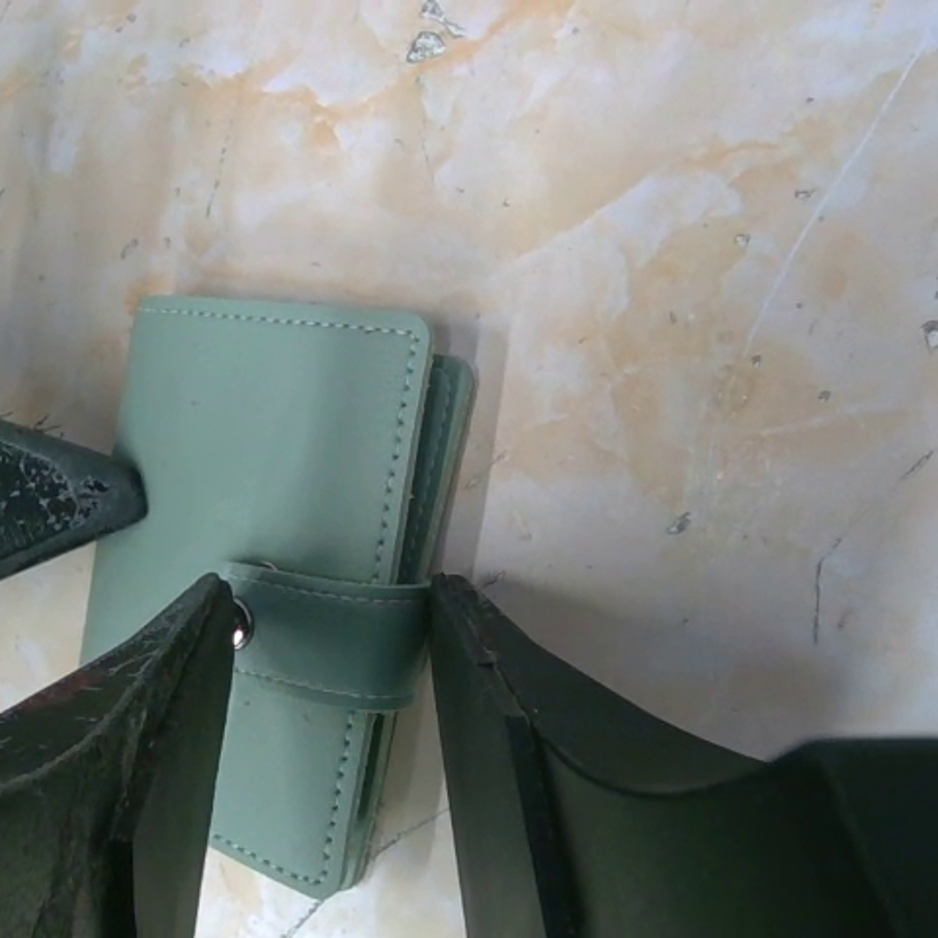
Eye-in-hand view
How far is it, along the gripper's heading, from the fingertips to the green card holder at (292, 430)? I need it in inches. 1.1 in
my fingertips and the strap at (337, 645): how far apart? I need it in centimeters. 1.0 cm
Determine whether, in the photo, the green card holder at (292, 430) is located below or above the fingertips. above
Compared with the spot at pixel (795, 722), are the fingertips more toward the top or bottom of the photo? top
